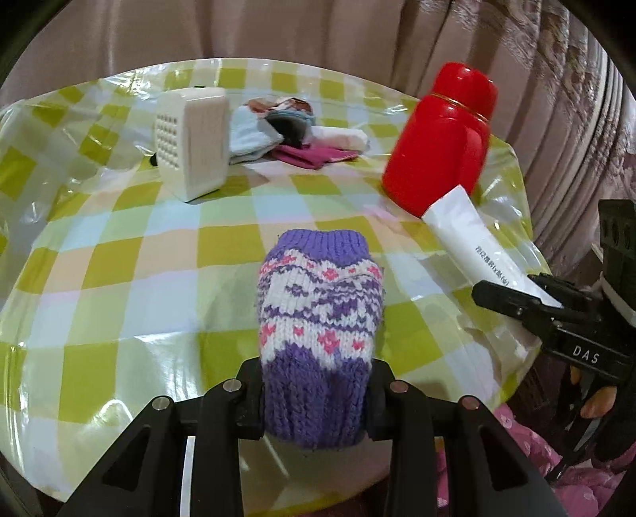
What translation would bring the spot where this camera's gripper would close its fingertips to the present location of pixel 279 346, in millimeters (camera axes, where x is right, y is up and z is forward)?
(-11, 10, -52)

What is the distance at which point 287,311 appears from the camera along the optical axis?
8.8 cm

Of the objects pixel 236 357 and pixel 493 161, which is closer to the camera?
pixel 236 357

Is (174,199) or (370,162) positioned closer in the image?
(174,199)

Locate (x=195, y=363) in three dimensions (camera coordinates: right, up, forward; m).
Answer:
(-0.069, -0.053, 0.124)

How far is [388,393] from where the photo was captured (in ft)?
0.248

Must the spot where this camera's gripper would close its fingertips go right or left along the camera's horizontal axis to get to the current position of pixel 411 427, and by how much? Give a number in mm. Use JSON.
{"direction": "right", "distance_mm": 28}

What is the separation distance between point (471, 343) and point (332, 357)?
6.57 inches

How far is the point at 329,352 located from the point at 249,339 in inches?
3.11

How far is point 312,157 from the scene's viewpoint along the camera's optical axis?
1.112 feet

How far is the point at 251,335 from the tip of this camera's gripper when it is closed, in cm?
4.2

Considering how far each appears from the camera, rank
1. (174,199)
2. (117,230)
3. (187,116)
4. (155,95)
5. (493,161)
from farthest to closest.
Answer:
(493,161) > (155,95) > (174,199) > (117,230) > (187,116)

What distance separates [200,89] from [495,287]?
29.2 cm

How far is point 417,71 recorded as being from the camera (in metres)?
0.439

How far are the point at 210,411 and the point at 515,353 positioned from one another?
10.57 inches

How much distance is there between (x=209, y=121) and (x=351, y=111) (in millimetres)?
394

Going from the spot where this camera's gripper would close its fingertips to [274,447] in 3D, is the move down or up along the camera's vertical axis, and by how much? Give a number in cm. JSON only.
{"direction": "down", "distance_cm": 5.8}

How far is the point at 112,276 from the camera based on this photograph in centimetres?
14.9

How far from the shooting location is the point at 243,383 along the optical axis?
0.257ft

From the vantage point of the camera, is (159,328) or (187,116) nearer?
(159,328)

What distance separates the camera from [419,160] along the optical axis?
0.866 feet

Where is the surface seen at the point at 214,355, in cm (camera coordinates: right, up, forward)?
(-5.9, -4.9, 13.1)

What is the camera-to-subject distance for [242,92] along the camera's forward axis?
373mm

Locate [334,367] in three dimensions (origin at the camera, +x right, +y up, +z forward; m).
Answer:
(0.007, -0.032, 0.078)

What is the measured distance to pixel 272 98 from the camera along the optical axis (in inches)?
15.58

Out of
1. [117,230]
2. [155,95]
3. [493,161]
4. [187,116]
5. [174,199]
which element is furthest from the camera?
[493,161]

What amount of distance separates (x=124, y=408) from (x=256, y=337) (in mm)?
97
